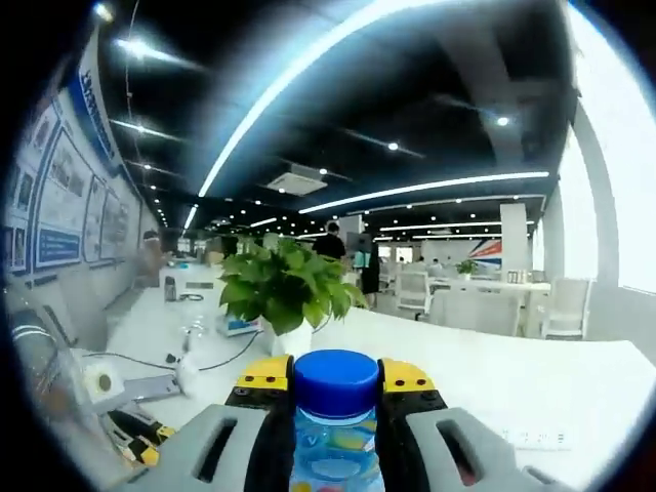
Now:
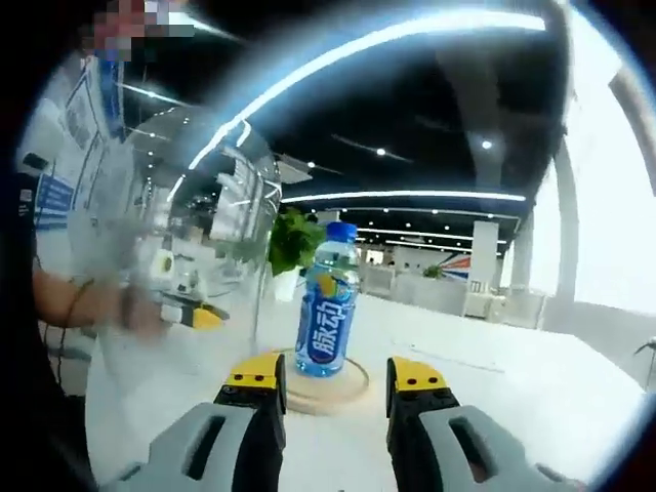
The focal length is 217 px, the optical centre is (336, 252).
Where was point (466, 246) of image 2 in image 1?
[495, 231]
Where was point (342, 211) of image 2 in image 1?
[365, 214]
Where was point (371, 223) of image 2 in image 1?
[396, 222]
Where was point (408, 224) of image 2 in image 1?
[433, 218]
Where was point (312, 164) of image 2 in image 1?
[323, 171]
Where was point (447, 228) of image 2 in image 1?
[473, 215]
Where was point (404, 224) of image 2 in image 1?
[429, 218]
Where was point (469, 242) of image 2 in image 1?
[498, 227]
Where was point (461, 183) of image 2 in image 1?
[481, 168]
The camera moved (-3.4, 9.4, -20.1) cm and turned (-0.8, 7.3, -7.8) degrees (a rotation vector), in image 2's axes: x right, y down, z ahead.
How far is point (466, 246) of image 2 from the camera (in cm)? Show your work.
In image 1: (495, 231)
Lens distortion: too large to triangulate
Estimated depth ≈ 460.1 cm
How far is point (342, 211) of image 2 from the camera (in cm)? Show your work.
In image 1: (365, 214)
Lens distortion: small
With the camera's turn undone = (365, 214) rotated by (0.8, -7.3, 7.8) degrees = (342, 214)
Disparity in y = 214 − 211 = 3 px, too small to triangulate
Estimated depth ≈ 557.7 cm
